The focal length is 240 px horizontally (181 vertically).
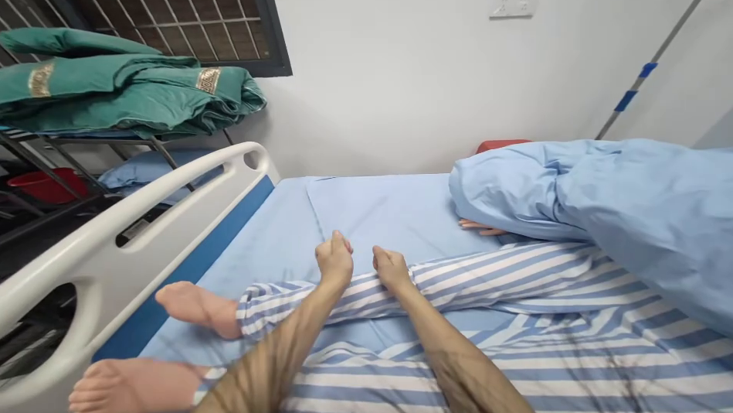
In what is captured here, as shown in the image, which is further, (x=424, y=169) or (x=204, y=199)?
(x=424, y=169)

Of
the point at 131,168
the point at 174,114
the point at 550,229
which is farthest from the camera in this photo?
the point at 131,168

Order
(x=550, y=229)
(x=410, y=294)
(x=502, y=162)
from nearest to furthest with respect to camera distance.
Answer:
(x=410, y=294) → (x=550, y=229) → (x=502, y=162)

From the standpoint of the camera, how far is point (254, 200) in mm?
829

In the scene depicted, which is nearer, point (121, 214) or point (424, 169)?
point (121, 214)

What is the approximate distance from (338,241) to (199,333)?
36.8cm

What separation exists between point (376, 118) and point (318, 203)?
0.745 m

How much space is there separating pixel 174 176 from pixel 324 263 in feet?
1.410

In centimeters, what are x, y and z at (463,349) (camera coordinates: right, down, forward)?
(12.3, 23.5, 31.8)

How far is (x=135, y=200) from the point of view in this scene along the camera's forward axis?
0.447 meters

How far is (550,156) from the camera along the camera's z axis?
55.3cm

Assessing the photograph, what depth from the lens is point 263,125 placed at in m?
1.393

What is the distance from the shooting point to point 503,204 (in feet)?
1.843

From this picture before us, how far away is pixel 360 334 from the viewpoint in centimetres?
46.9

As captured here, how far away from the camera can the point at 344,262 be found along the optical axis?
37.4 cm

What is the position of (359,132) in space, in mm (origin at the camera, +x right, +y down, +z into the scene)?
(-35, -516, 1237)

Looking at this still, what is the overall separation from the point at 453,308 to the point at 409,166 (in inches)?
37.35

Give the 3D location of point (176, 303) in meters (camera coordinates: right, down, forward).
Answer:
(-0.300, 0.202, 0.400)

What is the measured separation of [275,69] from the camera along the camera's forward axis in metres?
1.070

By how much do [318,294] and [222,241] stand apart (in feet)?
1.583

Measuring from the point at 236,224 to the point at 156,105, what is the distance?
60.8 cm

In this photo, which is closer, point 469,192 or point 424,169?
point 469,192

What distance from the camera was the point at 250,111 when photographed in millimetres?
1140
